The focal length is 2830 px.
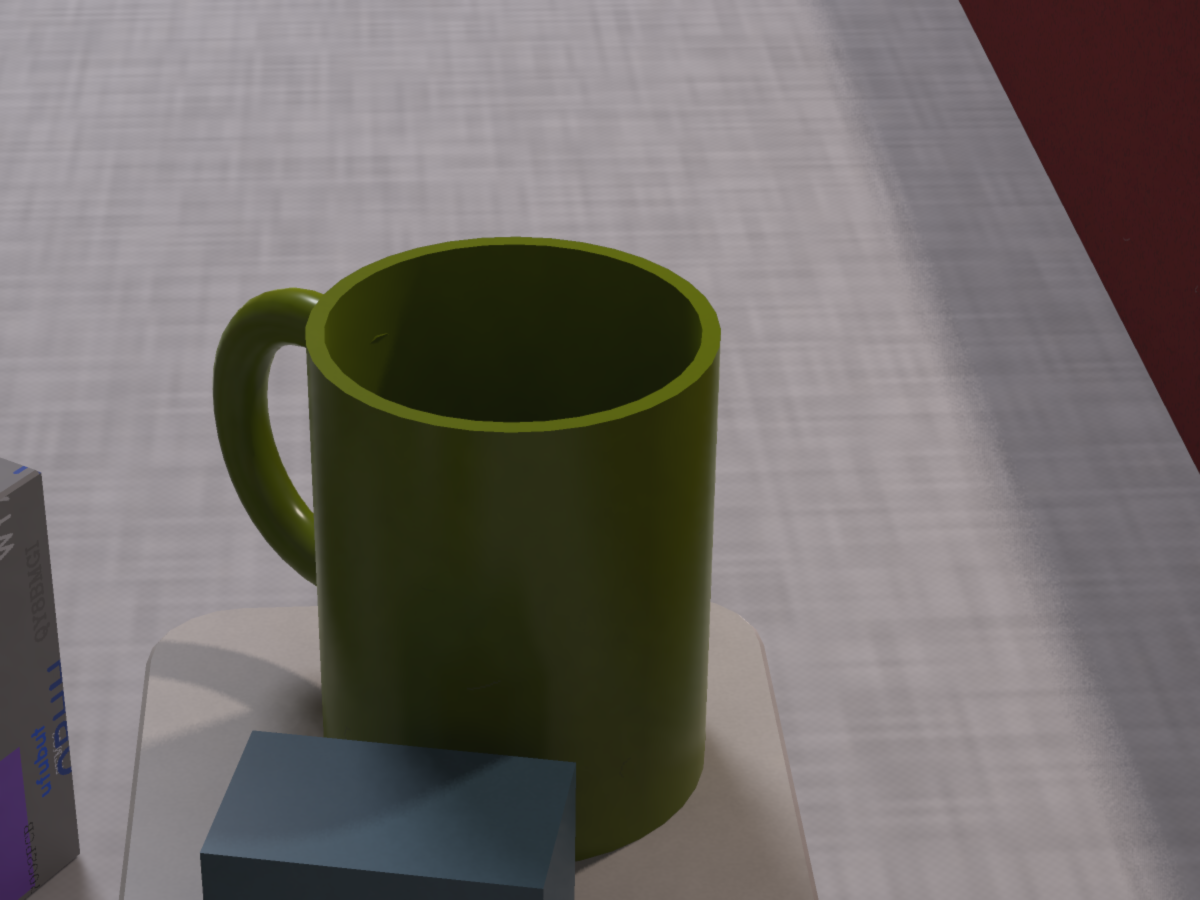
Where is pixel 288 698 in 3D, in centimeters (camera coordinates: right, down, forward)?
(-5.6, 4.5, 50.8)

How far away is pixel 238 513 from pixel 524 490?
0.306 m

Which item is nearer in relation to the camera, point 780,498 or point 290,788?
point 290,788

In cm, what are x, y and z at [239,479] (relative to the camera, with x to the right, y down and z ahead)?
(-6.5, 0.5, 51.0)

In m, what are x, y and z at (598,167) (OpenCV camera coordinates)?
(0.000, -0.091, 0.910)

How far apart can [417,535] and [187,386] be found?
1.167ft

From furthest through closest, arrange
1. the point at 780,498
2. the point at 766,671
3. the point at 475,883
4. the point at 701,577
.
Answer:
the point at 780,498
the point at 766,671
the point at 701,577
the point at 475,883

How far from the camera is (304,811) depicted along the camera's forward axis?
0.431m

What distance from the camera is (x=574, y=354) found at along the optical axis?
489mm

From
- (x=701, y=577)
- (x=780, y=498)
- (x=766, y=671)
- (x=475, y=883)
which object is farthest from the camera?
(x=780, y=498)

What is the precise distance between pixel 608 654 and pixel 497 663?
0.018 metres

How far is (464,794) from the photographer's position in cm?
43.5

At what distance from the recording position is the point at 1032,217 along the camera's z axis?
2.895ft

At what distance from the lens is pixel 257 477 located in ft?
1.669

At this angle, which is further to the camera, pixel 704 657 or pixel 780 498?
pixel 780 498

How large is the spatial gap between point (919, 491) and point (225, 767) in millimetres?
293

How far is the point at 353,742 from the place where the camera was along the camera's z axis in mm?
446

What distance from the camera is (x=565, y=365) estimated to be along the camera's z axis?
49.1 cm

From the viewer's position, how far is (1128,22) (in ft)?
2.645

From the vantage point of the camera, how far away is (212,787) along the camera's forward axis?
19.11 inches

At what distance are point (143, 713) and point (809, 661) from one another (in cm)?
21.2

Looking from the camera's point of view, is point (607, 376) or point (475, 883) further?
point (607, 376)

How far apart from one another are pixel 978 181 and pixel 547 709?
0.488 meters
